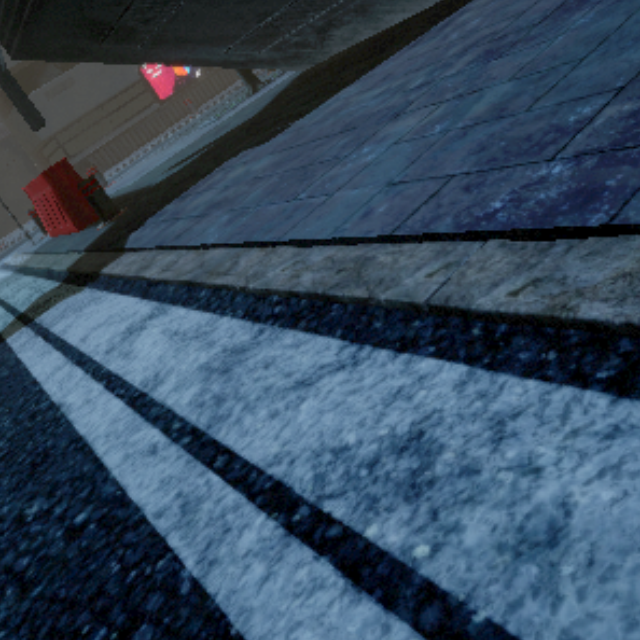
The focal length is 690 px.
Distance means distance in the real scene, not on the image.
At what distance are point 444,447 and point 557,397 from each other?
8.9 inches

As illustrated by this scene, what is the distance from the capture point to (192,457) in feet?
6.17

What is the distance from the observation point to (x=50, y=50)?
8112 millimetres

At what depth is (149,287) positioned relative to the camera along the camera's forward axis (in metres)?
4.02

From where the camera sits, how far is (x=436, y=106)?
11.2 ft

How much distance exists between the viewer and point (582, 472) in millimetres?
1126

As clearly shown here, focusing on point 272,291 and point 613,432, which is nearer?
point 613,432

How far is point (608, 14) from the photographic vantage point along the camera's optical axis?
302 cm

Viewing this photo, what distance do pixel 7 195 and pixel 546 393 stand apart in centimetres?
2732

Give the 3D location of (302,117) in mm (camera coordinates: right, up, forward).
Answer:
(-162, 1817, 5914)

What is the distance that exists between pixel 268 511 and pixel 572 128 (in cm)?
149

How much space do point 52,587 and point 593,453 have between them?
4.27 ft

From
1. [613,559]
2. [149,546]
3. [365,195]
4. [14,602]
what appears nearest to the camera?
[613,559]

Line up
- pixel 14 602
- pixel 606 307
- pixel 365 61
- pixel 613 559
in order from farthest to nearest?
pixel 365 61 → pixel 14 602 → pixel 606 307 → pixel 613 559

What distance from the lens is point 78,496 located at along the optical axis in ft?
6.84

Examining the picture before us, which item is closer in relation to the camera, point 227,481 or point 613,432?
point 613,432

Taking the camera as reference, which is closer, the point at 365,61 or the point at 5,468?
the point at 5,468

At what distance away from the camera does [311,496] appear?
1.45m

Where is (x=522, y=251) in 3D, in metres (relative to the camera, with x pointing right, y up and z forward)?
(0.50, 0.18, 1.75)

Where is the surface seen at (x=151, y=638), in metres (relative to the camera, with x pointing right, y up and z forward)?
(-0.32, -0.59, 1.37)

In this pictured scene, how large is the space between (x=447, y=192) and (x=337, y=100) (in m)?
3.61

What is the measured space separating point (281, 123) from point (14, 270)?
6.33m

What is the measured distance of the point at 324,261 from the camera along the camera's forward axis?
251cm
